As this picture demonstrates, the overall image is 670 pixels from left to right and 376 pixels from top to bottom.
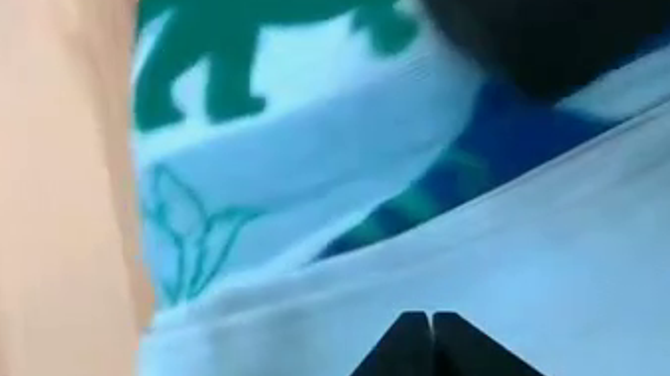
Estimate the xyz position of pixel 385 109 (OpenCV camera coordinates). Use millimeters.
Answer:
(15, -23, 194)

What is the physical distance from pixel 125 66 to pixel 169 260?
0.272 ft

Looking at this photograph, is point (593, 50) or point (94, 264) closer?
point (593, 50)

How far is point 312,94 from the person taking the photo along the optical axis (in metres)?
0.200

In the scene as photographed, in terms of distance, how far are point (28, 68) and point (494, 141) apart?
18.4cm

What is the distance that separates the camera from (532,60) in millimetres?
121

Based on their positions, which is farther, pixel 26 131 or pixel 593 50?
pixel 26 131

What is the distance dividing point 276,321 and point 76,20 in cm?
15.4

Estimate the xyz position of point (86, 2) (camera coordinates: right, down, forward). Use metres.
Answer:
(-0.097, -0.072, 0.264)

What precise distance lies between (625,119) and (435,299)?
72 mm

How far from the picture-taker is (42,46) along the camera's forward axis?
262 mm

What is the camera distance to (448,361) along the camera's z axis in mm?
82

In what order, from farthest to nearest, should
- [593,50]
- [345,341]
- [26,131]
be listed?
[26,131] > [345,341] > [593,50]

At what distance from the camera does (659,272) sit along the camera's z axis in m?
0.159

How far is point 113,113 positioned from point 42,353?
0.279ft

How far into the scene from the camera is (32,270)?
0.220 metres

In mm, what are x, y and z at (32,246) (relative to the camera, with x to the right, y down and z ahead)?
(-102, 20, 224)

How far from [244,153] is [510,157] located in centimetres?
8.0

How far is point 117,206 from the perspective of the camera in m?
0.218

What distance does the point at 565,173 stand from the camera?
17.6cm

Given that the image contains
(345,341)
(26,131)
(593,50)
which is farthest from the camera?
(26,131)

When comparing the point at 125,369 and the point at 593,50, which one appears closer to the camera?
the point at 593,50

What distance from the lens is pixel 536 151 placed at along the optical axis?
180 mm
